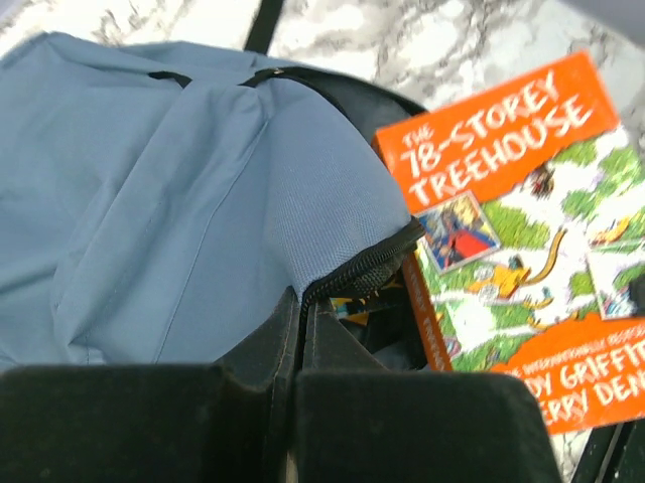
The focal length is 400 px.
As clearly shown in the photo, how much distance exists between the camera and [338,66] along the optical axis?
41.7 centimetres

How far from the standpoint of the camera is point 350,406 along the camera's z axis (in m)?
0.032

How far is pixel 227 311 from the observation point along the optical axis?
273 millimetres

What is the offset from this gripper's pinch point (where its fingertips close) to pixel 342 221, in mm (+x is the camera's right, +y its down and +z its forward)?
(13, -28, 3)

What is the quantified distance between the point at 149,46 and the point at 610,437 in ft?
1.873

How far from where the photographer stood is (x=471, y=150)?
0.240m

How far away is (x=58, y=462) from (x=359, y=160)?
0.166 meters

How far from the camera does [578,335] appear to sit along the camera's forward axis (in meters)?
0.206

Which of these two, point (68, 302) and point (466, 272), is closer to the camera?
point (466, 272)

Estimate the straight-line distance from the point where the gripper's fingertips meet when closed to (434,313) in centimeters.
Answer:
10.7

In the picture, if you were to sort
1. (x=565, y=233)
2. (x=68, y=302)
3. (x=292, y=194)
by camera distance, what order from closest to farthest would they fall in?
(x=292, y=194) → (x=565, y=233) → (x=68, y=302)

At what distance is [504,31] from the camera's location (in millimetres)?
449

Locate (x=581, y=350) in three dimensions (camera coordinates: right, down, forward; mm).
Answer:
(134, 55, 204)

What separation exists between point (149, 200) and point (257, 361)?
24.4cm

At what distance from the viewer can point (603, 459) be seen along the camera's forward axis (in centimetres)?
37.0

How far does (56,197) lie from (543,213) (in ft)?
1.150

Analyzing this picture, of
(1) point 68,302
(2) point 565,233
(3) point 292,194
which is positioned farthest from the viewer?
(1) point 68,302

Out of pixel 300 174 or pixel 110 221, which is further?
pixel 110 221

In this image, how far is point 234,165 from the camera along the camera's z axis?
304mm

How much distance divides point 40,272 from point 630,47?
0.650m

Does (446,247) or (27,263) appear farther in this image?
(27,263)

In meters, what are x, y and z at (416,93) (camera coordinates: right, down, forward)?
(0.098, -0.165, 0.422)

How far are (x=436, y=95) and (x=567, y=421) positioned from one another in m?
0.338

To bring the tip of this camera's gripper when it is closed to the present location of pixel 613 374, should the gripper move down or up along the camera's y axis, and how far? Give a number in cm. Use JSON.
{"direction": "down", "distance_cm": 4.7}

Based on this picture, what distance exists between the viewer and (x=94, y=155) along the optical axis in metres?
0.310

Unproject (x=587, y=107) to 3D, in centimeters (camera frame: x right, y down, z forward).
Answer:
(15.3, -8.1, 22.8)

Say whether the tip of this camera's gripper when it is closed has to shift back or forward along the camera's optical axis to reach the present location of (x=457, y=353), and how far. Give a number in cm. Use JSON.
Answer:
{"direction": "forward", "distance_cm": 7.0}
